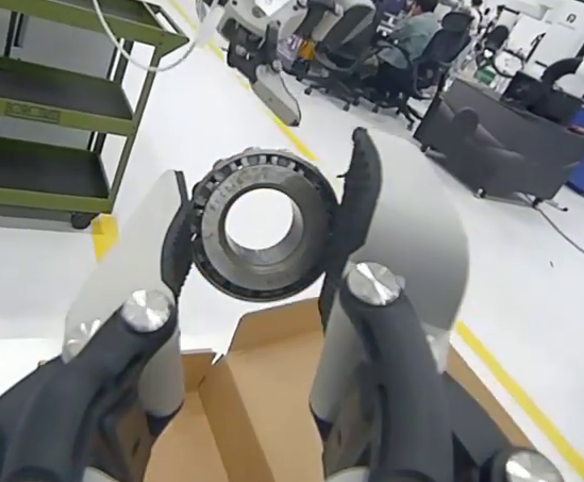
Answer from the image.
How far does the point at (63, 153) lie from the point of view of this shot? 178.3 cm
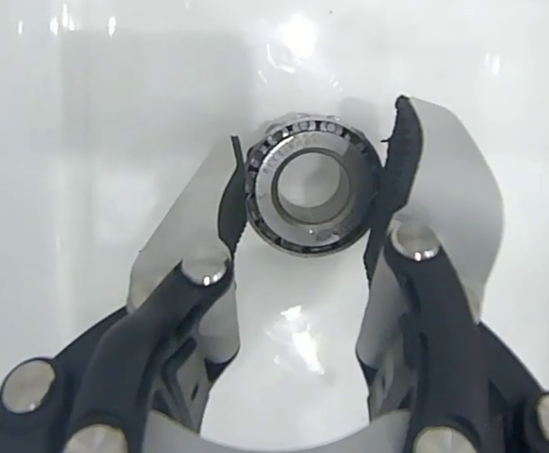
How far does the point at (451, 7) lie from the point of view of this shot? 12.5 cm
